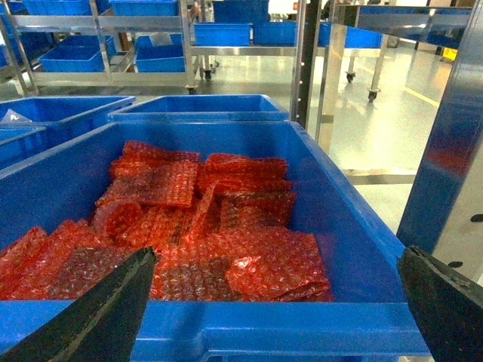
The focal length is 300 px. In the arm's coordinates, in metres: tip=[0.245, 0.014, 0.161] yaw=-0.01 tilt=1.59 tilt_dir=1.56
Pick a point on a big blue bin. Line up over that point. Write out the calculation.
Big blue bin: at (54, 186)
Where the gripper would land: (267, 346)
Offset right in the picture ≈ -0.246 m
Offset up in the picture ≈ 0.242 m
Picture right, in the arm's axes = (cos(yaw), sin(yaw)) = (cos(-0.01), sin(-0.01)) = (1.000, -0.010)
Picture up, in the arm's axes = (-sin(yaw), cos(yaw)) = (0.010, 1.000)
Move = offset right × picture right + offset up × picture up = -0.246 × (1.000, -0.010) + 0.242 × (0.010, 1.000) = (-0.244, 0.244) m
Target = tip + move = (0.245, 0.014) + (-0.244, 0.244) = (0.001, 0.258) m
Distance to move = √((-0.244)² + 0.244²) = 0.345 m
Already lined up (within 0.02 m)? 0.345 ≥ 0.02, so no
